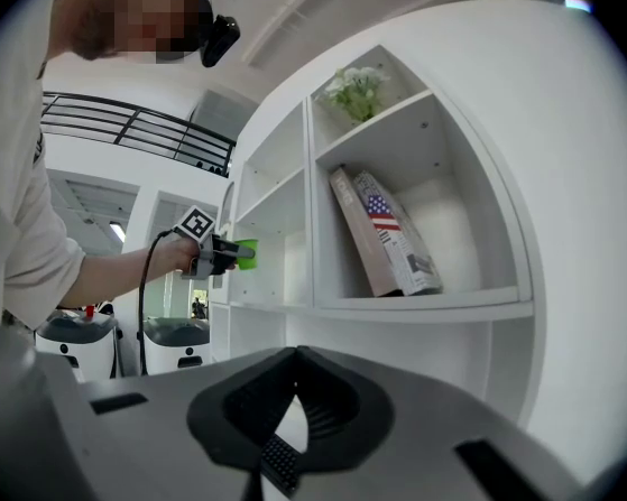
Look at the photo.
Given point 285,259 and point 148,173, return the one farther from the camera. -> Point 148,173
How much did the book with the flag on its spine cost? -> Can't tell from the photo.
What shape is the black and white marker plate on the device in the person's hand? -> The marker plate is square.
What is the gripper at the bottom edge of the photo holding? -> Nothing, it's empty.
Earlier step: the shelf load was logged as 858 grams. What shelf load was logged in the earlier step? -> The logged shelf load was 858 grams.
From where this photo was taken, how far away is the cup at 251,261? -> About 414 millimeters
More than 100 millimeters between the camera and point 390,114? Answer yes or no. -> Yes
